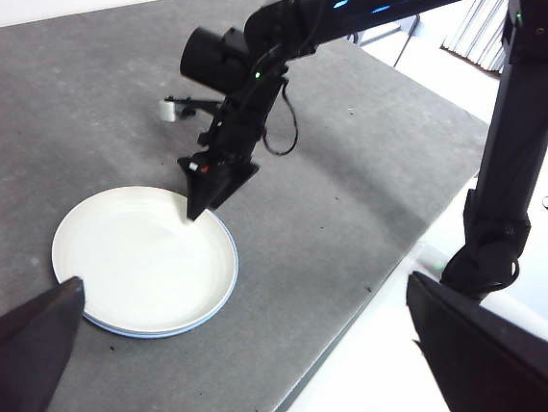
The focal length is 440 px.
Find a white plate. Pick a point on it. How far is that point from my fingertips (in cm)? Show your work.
Where the fingertips would meet: at (251, 286), depth ≈ 12.3 cm
White plate: at (158, 271), depth ≈ 51.4 cm
Forward = object depth − fingertip depth = 51.4 − 12.3 = 39.1 cm
Right of the fingertips ≈ -10.6 cm
Down from the fingertips ≈ 7.7 cm
Distance = √(forward² + right² + down²) = √(39.1² + (-10.6)² + 7.7²) = 41.2 cm
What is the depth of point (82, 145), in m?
0.635
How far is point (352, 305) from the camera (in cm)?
54.8
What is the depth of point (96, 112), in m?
0.696
